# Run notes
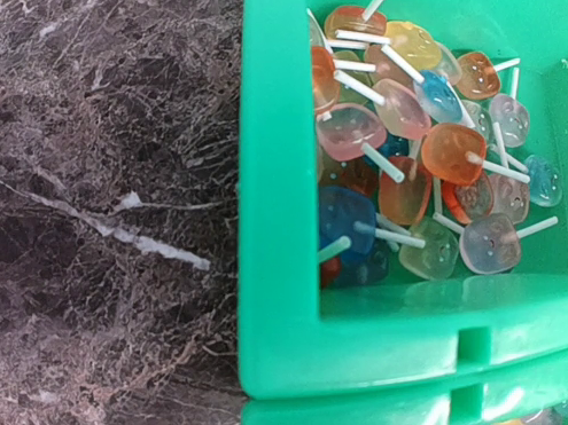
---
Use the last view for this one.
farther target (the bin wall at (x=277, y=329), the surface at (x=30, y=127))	the surface at (x=30, y=127)
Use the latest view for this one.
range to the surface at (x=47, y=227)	5.7 in
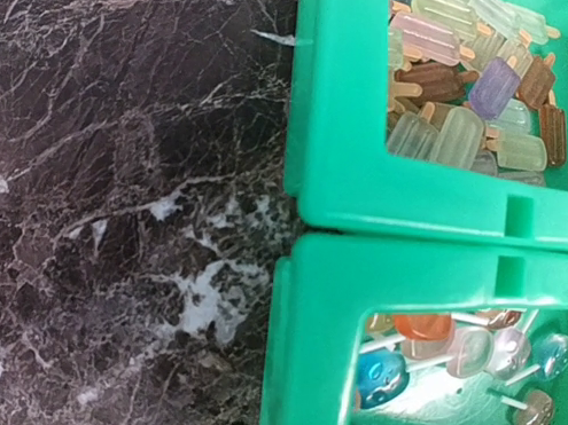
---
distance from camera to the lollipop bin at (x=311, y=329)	2.3 in
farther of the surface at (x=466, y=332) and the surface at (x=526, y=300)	the surface at (x=466, y=332)
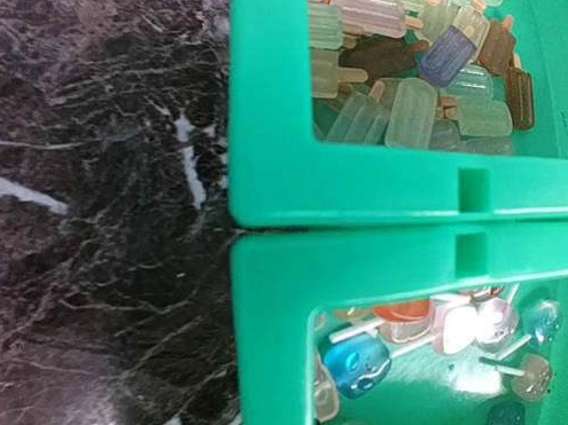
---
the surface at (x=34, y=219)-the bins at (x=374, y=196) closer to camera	the bins at (x=374, y=196)
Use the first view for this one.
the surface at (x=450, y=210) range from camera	5.3 in
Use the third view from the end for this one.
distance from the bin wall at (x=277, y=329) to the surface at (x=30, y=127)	6.1 in
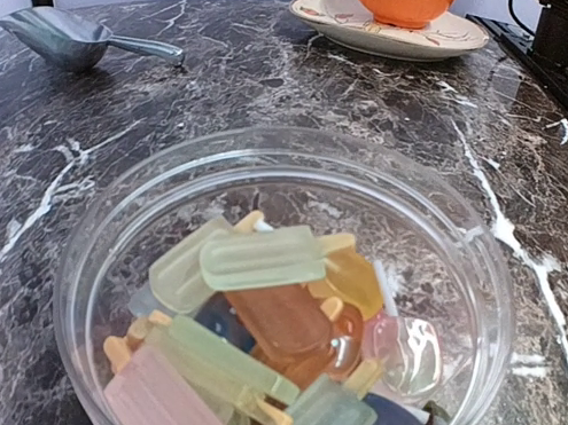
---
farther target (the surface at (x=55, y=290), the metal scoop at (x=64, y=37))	the metal scoop at (x=64, y=37)
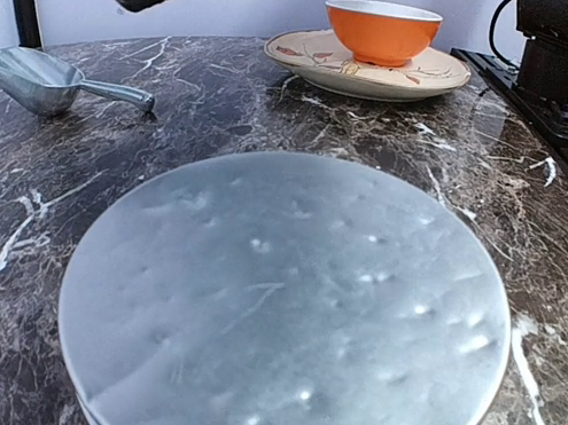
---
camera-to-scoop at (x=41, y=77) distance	10.5 in
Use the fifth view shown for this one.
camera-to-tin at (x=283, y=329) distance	2.3 in
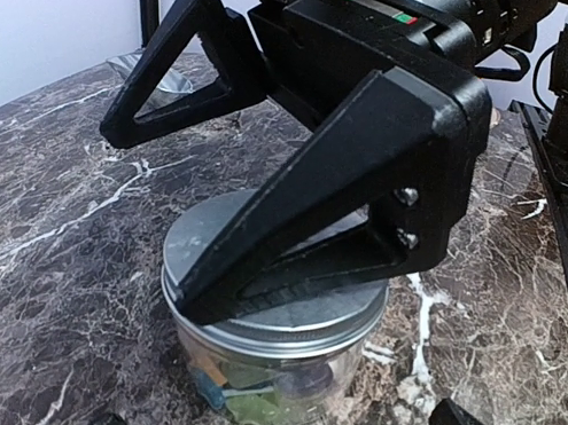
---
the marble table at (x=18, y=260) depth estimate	8.5 in
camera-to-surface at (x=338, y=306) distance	4.4 in
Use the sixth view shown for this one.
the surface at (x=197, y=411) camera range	5.9 in
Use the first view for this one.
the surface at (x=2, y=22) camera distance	5.6 in
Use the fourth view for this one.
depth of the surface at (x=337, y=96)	9.9 in
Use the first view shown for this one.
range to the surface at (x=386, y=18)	5.4 in
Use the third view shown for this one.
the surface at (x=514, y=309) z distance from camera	5.6 in
